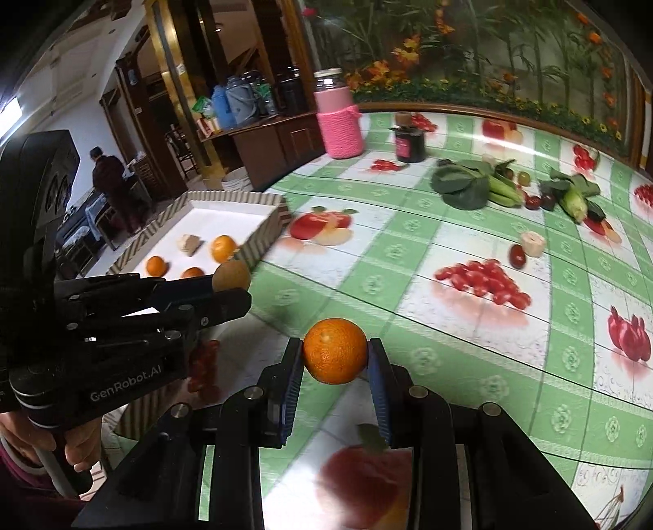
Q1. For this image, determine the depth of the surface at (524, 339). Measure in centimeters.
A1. ~15.2 cm

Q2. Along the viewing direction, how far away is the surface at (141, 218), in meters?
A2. ~2.705 m

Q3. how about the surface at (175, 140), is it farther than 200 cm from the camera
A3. yes

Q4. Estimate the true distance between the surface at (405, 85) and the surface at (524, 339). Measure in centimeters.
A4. ~127.6 cm

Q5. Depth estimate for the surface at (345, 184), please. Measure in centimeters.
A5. ~36.9 cm

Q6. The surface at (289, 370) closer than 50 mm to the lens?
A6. no

